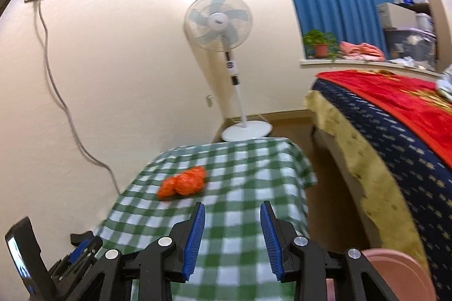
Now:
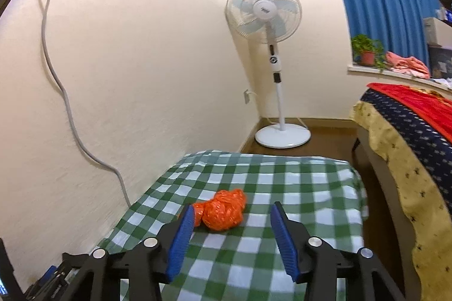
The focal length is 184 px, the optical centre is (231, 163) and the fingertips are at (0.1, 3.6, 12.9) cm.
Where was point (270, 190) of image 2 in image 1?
[224, 166]
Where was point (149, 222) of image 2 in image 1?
[137, 201]
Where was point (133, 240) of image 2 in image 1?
[126, 214]
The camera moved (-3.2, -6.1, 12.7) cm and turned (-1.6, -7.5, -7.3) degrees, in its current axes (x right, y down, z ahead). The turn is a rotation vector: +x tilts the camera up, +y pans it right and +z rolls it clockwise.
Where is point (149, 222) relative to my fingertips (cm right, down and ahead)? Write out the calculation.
In image 1: (137, 201)
Lens distortion: too large to triangulate
Depth by eye ≈ 32.6 cm
Right of the camera ≈ -16.3 cm
Down from the camera ≈ 11.9 cm
From the fingertips = (right, down, depth) - fingertips = (-16.3, 11.9, 32.6) - (0.1, 3.6, 12.9) = (-16.4, 8.3, 19.7) cm
Would the fingertips close on that exact spot? no
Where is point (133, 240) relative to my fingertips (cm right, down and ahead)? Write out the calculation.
In image 1: (126, 214)
Lens distortion: too large to triangulate
Depth by eye ≈ 28.6 cm
Right of the camera ≈ -18.3 cm
Down from the camera ≈ 14.4 cm
From the fingertips = (right, down, depth) - fingertips = (-18.3, 14.4, 28.6) - (0.1, 3.6, 12.9) = (-18.4, 10.8, 15.7) cm
Would the fingertips close on that exact spot? no
